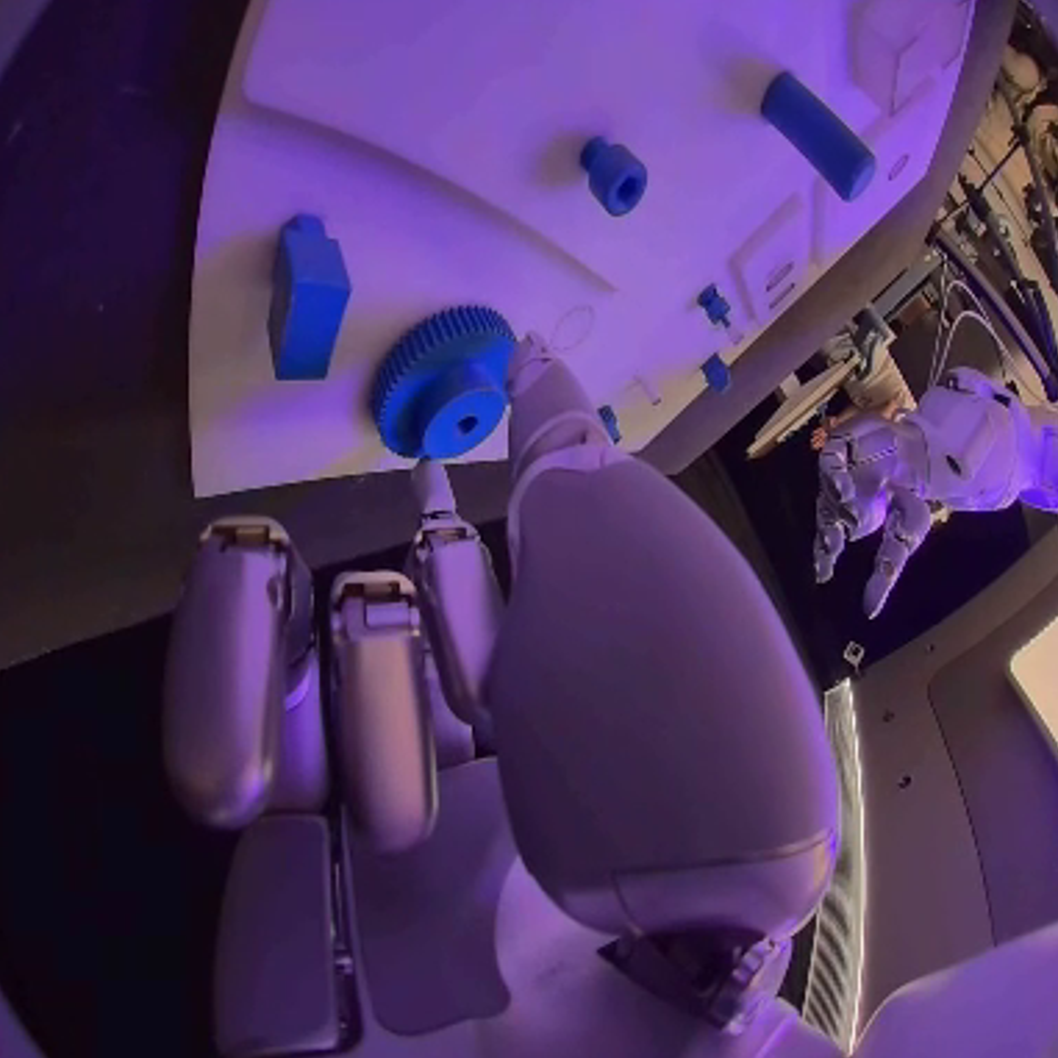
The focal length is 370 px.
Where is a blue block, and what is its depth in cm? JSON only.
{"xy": [306, 292], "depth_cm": 6.4}
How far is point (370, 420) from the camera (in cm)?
14.3
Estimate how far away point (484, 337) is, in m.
0.125
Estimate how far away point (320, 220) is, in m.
0.072
